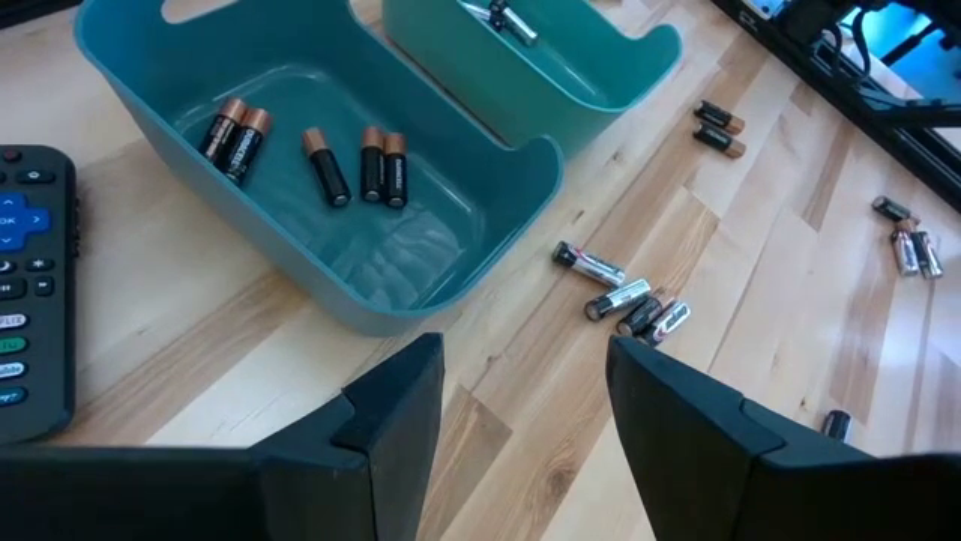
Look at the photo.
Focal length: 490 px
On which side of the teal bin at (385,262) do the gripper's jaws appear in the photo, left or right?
right

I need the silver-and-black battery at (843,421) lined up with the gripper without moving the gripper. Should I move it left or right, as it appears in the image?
left

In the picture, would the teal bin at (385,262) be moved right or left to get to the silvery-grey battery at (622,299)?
right

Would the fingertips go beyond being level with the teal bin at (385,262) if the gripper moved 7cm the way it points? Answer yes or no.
no

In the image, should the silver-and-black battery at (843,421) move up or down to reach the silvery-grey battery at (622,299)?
up

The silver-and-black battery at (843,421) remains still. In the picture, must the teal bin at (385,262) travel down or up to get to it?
down

